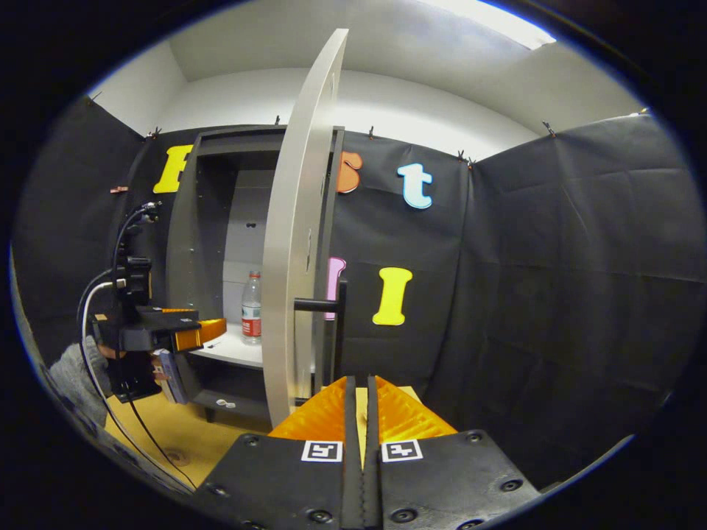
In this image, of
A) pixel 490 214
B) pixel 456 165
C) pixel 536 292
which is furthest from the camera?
pixel 456 165

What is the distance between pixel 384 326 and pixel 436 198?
0.750 metres

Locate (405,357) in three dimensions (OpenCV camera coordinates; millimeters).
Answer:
(261, 530, 1088)

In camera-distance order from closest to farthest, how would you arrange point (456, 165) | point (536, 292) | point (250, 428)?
1. point (250, 428)
2. point (536, 292)
3. point (456, 165)

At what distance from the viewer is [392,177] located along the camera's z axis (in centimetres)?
102.8

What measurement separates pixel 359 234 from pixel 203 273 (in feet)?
2.136

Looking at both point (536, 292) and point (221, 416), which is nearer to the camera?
point (221, 416)

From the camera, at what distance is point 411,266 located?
1.063 metres

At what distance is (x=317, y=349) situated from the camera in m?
0.459

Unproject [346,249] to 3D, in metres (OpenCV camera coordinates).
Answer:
(-0.030, -0.073, 1.002)

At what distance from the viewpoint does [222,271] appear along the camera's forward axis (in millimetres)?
689

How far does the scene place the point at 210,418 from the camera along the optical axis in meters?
0.488

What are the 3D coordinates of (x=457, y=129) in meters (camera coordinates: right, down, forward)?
(0.662, -0.997, 1.180)

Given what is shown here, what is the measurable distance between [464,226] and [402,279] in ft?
1.540

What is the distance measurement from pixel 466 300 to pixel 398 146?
3.065 feet

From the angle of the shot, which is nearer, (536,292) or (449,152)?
(536,292)

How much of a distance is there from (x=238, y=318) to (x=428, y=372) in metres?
1.008

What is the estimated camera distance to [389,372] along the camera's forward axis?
3.536 feet

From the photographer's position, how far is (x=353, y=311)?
3.361 feet

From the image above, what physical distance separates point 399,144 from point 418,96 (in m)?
0.614

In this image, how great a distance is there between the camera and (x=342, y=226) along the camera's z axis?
39.09 inches

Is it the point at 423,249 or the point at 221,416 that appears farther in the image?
the point at 423,249

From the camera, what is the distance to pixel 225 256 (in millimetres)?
700
